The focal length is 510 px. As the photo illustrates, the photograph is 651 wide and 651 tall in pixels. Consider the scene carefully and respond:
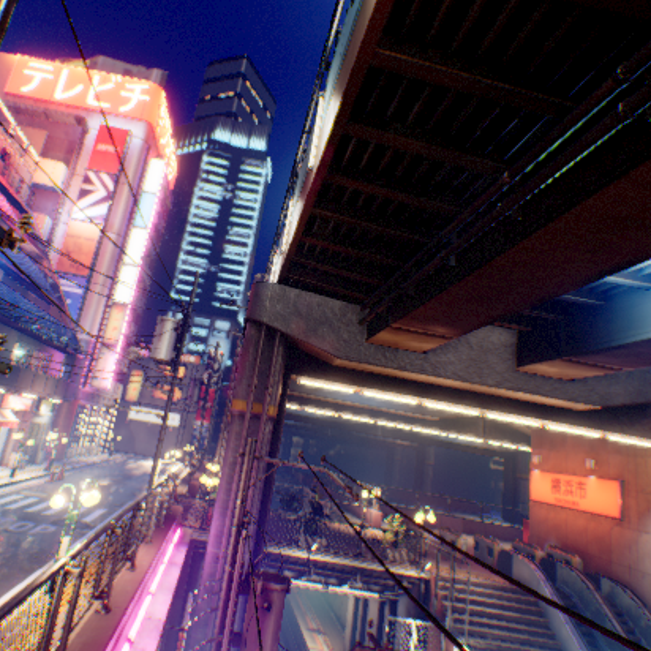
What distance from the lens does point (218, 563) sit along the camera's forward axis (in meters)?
16.0

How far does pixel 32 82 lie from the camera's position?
133 ft

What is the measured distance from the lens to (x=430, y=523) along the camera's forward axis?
121ft

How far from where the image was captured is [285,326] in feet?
57.7

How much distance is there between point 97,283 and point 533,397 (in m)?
32.6

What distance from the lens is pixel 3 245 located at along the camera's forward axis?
3502 millimetres

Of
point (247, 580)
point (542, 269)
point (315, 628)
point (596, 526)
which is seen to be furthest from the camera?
point (315, 628)

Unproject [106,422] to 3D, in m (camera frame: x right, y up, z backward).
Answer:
(-21.56, -9.46, -48.27)

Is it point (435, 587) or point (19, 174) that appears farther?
point (19, 174)

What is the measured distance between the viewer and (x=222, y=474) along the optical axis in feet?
55.8

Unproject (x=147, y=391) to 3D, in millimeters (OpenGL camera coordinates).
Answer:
(-22334, -8087, -61740)

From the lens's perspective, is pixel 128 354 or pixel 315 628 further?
pixel 315 628

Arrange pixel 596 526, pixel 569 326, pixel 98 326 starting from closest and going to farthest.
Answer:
pixel 569 326
pixel 596 526
pixel 98 326

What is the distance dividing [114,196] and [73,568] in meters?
40.0

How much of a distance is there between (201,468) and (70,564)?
35.1 metres

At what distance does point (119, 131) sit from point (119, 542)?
40.7 metres

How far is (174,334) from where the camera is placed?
18.7m

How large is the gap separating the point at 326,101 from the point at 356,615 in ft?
87.4

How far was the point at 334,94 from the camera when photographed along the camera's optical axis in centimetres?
930

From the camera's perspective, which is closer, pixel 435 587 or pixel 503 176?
pixel 503 176

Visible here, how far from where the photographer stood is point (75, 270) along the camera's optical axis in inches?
1477

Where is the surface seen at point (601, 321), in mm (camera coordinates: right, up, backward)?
(7562, 179, -15037)

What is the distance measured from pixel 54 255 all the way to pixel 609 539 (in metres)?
39.7
